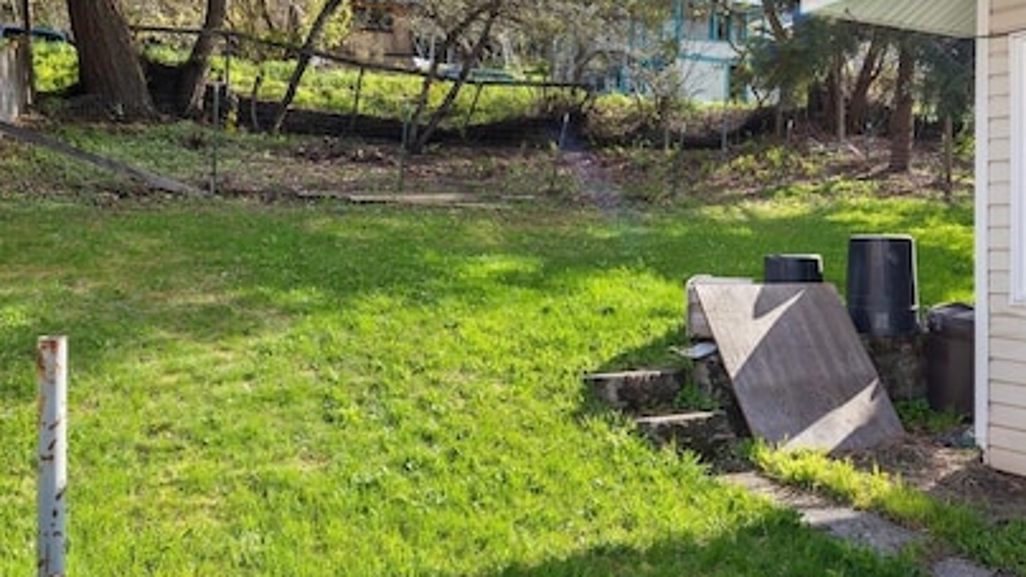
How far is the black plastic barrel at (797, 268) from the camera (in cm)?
585.5
